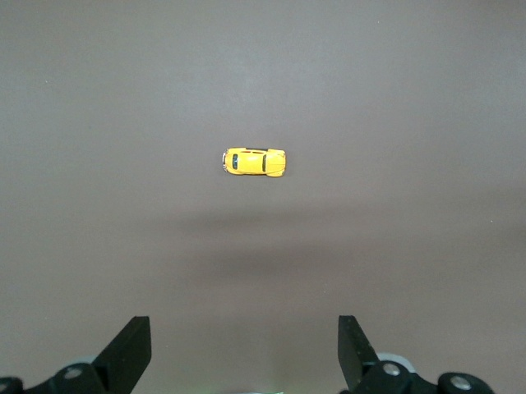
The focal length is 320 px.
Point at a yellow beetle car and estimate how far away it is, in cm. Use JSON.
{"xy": [240, 160], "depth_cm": 54.0}
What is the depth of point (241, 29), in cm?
52.4
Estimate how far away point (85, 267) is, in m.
0.601
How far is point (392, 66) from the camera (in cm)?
54.3
